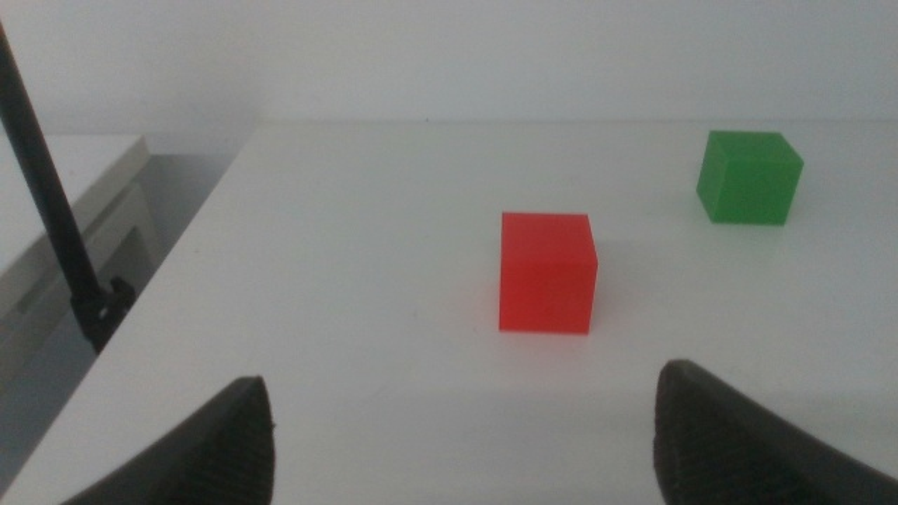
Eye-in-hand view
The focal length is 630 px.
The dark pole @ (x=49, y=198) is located 43 cm from the end effector's fingertips.
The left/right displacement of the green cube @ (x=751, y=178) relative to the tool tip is 21 cm to the right.
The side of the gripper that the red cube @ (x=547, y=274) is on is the right.
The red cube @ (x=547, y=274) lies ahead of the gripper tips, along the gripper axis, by 22 cm.
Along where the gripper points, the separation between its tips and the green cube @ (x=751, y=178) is 34 cm.
